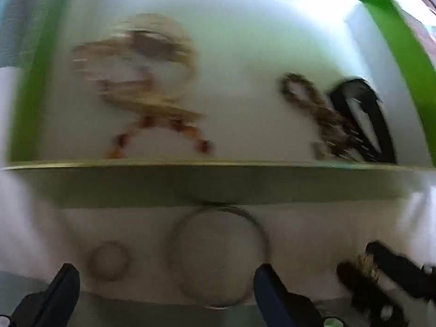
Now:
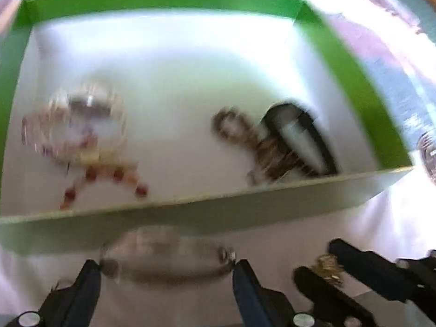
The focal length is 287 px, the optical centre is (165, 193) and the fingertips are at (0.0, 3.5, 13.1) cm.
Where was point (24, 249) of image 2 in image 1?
[61, 199]
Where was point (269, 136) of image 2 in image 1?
[334, 110]
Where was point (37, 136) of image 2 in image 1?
[89, 70]
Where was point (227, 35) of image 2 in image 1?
[293, 0]
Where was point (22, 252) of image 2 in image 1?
[59, 202]
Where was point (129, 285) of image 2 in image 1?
[178, 253]
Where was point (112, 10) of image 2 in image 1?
out of view
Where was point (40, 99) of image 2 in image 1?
[88, 32]
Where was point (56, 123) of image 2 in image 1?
[112, 58]
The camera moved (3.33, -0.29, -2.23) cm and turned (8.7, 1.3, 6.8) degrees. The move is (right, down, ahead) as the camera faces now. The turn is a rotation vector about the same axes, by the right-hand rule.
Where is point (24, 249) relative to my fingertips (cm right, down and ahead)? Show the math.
Same point in image 1: (61, 199)
Lens distortion: too large to triangulate
Depth ≈ 15.4 cm
Right of the camera ≈ -8.4 cm
Down from the camera ≈ 3.4 cm
Offset = (right, down, depth) − fingertips = (-8.4, 3.4, 15.4) − (0.0, 3.5, 13.1) = (-8.4, -0.1, 2.3) cm
Between the fingers? no
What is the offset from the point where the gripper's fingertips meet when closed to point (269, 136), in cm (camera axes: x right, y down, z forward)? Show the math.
Same point in image 1: (334, 110)
Lens distortion: too large to triangulate
Depth ≈ 21.3 cm
Right of the camera ≈ 8.2 cm
Down from the camera ≈ -4.5 cm
Offset = (right, down, depth) − fingertips = (8.2, -4.5, 21.3) − (0.0, 3.5, 13.1) = (8.2, -8.0, 8.2) cm
Between the fingers? no
